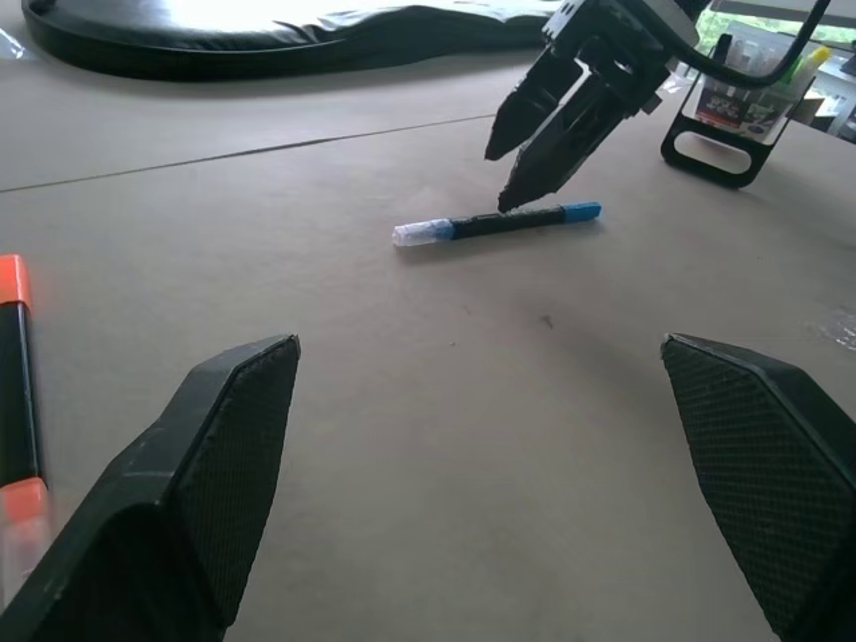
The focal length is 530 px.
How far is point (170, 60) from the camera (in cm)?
35.8
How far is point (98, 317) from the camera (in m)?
0.20
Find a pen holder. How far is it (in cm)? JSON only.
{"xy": [746, 121], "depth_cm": 39.5}
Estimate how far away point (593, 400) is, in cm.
20.8
